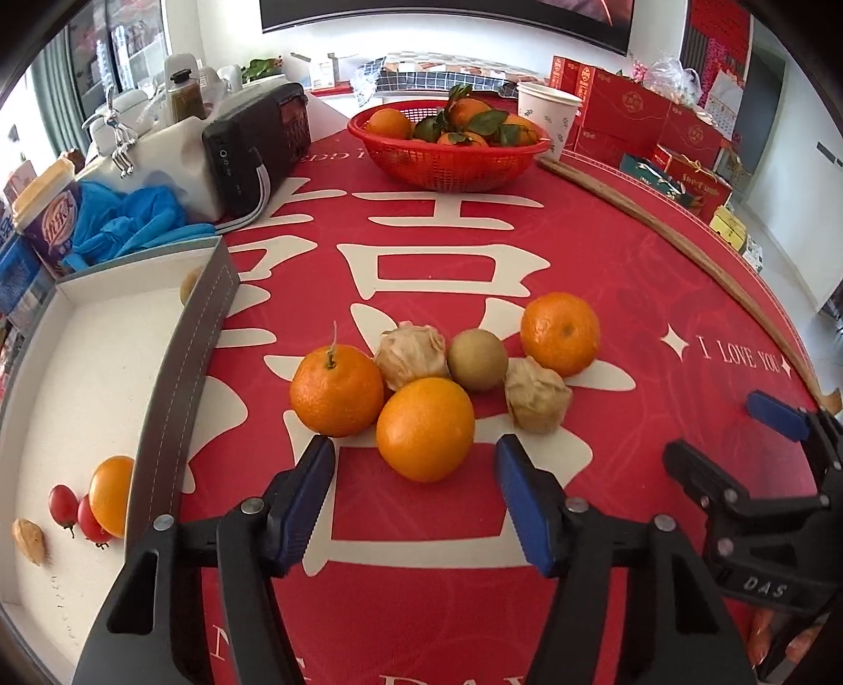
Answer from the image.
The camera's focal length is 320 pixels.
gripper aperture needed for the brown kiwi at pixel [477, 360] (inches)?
I'd put it at 1.0 in.
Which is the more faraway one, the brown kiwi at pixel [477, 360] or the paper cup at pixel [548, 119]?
That's the paper cup.
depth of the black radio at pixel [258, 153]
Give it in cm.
17.3 cm or so.
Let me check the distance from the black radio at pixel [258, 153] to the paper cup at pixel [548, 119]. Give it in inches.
10.7 in
